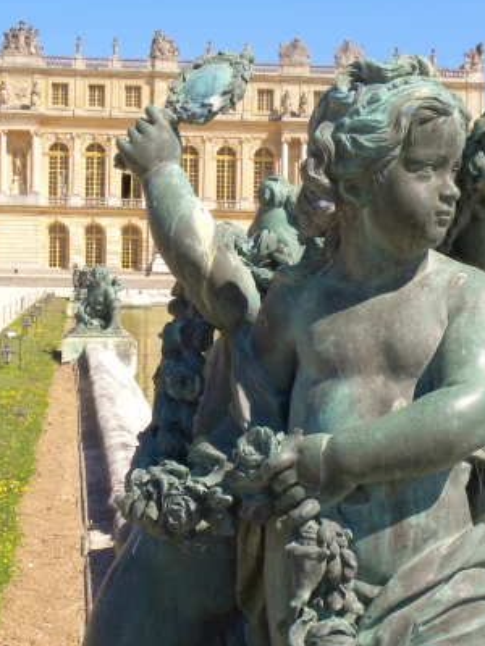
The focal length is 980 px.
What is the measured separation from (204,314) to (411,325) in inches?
19.3

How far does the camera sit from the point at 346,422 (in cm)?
172

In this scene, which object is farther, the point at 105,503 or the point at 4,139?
the point at 4,139

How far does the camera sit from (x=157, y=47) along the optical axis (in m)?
52.8

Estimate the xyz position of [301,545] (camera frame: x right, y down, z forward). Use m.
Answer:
(0.09, 0.36, 1.61)

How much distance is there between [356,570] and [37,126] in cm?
5174

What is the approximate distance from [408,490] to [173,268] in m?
0.66

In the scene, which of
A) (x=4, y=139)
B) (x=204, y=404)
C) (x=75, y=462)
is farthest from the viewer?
(x=4, y=139)

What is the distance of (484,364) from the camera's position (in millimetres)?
1695

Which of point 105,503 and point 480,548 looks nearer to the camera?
point 480,548

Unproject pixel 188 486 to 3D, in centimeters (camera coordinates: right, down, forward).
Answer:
(-10, 29, 177)

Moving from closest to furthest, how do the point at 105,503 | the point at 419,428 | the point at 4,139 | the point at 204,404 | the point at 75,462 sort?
the point at 419,428 → the point at 204,404 → the point at 105,503 → the point at 75,462 → the point at 4,139

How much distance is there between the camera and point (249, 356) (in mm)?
1936

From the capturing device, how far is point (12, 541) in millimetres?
6457

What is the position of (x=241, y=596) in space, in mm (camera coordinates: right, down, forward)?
(-3, 516, 1887)

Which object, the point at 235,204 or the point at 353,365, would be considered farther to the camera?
the point at 235,204

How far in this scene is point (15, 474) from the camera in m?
8.28

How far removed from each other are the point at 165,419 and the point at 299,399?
1.29 ft

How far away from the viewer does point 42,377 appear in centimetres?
1423

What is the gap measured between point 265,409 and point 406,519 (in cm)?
35

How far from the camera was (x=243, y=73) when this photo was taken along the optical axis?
7.02ft

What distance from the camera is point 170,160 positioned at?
2069 millimetres

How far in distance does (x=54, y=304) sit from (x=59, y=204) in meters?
22.5
